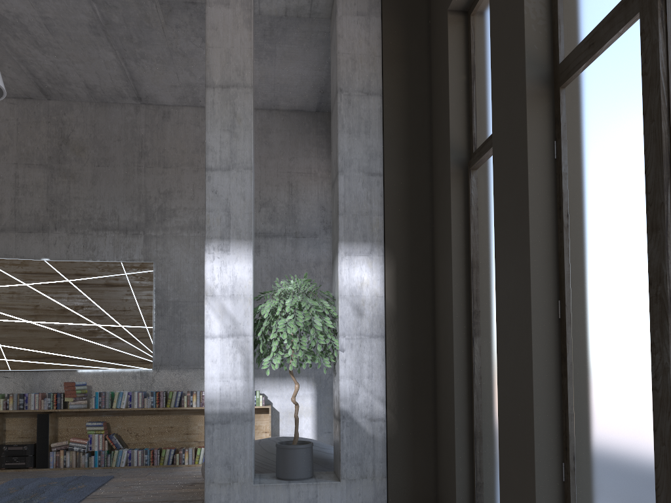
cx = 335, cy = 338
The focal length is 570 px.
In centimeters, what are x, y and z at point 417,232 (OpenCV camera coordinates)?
(73, -94, 511)

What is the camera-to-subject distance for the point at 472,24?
466 centimetres

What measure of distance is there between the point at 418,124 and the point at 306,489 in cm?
337

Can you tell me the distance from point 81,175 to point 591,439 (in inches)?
300

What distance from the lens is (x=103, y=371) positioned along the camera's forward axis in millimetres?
8009

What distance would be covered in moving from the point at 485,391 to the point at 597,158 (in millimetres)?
2024

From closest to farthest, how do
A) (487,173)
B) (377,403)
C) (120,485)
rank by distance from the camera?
1. (487,173)
2. (377,403)
3. (120,485)

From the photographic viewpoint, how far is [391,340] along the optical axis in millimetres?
5035

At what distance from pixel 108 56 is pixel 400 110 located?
405 cm

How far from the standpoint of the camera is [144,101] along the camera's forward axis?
815cm

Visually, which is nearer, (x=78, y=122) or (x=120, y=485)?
(x=120, y=485)

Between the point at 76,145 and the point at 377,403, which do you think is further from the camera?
the point at 76,145

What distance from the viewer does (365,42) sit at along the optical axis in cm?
514

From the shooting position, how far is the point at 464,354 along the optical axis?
4.59 m

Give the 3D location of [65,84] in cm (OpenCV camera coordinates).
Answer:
(-360, -338, 766)

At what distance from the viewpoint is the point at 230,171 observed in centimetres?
495

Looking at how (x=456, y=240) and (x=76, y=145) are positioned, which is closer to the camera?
(x=456, y=240)

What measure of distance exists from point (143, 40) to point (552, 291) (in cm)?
577

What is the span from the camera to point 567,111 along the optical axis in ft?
10.6

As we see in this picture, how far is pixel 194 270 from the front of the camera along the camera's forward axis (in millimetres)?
8225

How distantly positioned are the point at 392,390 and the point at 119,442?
4.47 m

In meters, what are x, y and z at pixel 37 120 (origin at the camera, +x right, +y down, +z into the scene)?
(-4.19, -3.06, 8.06)

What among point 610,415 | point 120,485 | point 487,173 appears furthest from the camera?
point 120,485
